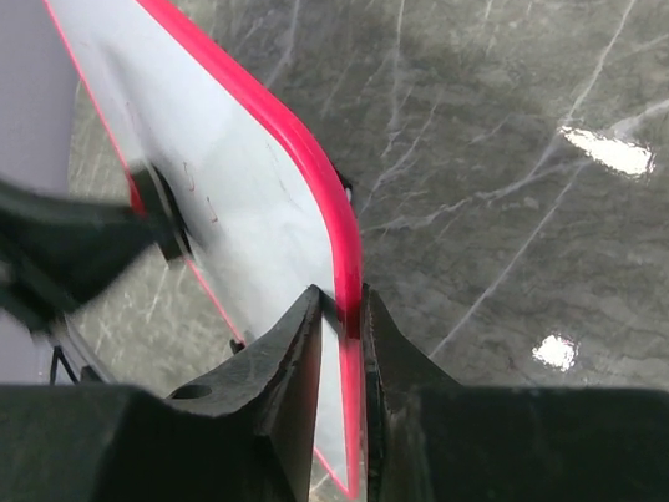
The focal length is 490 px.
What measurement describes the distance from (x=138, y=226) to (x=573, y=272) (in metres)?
0.260

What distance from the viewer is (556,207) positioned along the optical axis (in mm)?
252

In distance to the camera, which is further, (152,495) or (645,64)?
(645,64)

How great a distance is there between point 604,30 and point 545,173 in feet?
0.246

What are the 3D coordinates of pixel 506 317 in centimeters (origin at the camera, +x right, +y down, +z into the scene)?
(9.8, 3.8, 27.5)

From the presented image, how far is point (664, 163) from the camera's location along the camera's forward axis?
0.216m

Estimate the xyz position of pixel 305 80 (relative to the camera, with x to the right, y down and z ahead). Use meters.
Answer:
(-0.022, -0.134, 0.382)

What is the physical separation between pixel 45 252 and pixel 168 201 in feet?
0.244

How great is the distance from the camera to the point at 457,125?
290 mm

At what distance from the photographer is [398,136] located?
1.057 ft

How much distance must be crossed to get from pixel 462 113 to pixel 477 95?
0.045 ft

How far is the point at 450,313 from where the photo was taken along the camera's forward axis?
0.987 feet

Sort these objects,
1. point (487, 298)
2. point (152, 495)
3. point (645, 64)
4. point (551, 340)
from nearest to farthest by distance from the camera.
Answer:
point (152, 495) < point (645, 64) < point (551, 340) < point (487, 298)

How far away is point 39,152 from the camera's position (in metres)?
0.751

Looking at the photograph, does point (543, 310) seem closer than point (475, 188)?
Yes

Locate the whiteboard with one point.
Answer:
(237, 189)

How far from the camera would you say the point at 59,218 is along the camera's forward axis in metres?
0.286

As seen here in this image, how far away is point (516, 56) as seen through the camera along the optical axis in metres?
0.263
